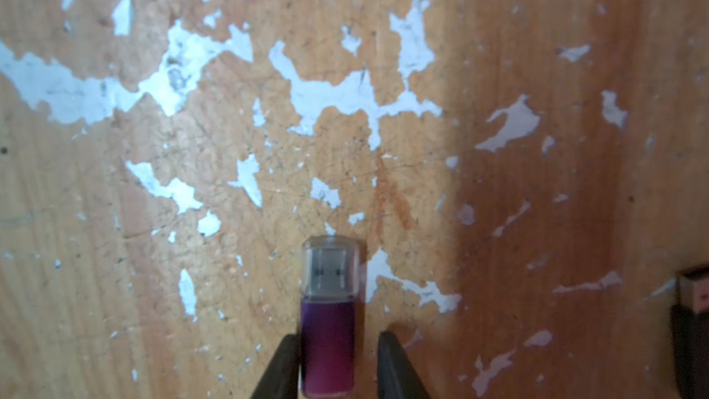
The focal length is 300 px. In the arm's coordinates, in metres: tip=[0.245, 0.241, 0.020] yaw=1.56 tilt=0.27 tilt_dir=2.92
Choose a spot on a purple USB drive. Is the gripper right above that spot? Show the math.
Purple USB drive: at (327, 350)
Going straight down, the gripper lands at: (341, 351)
Offset right in the image: about -0.004 m
Offset up in the image: about 0.001 m
Image right, in the arm's axes = (cos(yaw), sin(yaw)) = (cos(1.56), sin(1.56)) = (0.011, 1.000)
Image up, in the arm's axes = (-sin(yaw), cos(yaw)) = (-1.000, 0.011)
Move = offset right * image right + offset up * image up = -0.004 * (0.011, 1.000) + 0.001 * (-1.000, 0.011) = (-0.001, -0.004) m
Goal = tip + move = (0.245, 0.241) + (-0.001, -0.004) = (0.244, 0.237) m
Distance to move = sqrt((-0.001)^2 + (-0.004)^2) = 0.004 m
Lined up (within 0.02 m)? 0.004 < 0.02, so yes
